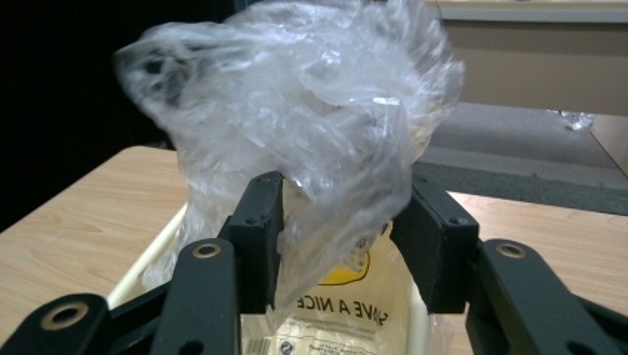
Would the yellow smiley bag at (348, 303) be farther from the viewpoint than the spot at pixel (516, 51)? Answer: No.
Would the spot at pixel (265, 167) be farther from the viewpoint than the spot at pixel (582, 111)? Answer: No.
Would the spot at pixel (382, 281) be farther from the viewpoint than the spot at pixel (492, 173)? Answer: No.
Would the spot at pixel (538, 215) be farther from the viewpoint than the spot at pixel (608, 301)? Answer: Yes.
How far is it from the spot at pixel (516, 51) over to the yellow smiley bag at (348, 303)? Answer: Roughly 1477 millimetres.
